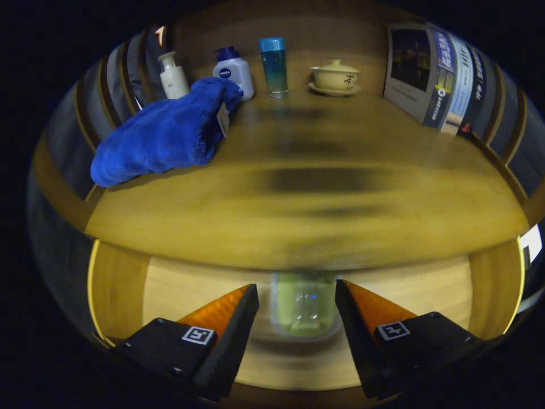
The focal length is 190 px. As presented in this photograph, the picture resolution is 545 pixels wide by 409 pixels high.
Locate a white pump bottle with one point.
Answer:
[174,75]

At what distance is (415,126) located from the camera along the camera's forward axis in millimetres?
183

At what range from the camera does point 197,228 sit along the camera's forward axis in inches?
5.10

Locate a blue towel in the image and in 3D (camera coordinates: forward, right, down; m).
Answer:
(166, 136), at (0.128, -0.092, -0.066)

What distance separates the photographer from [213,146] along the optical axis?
163 mm

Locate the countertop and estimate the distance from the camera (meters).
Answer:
(325, 227), 0.113 meters

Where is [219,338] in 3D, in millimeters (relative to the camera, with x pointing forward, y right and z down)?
(63, -28, 71)

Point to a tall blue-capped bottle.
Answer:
[274,67]

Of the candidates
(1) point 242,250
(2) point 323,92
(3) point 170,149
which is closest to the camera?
(1) point 242,250

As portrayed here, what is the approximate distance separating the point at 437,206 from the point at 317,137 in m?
0.139

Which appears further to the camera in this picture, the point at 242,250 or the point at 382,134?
the point at 382,134

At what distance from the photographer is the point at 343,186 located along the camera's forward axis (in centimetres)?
13.2

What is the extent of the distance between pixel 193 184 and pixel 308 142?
0.394 ft

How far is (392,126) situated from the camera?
0.183 m

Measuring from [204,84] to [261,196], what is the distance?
0.180 meters

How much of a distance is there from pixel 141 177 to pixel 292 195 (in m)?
0.192

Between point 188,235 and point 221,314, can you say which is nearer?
point 221,314

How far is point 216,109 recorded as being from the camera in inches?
5.97

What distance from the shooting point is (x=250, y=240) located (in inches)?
4.59

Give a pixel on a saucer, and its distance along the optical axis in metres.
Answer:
[335,93], 0.252 metres

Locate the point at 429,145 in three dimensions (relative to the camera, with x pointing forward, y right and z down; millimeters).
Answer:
(153, 185, -87)

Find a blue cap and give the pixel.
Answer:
(229, 54)

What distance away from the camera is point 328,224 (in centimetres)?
11.4
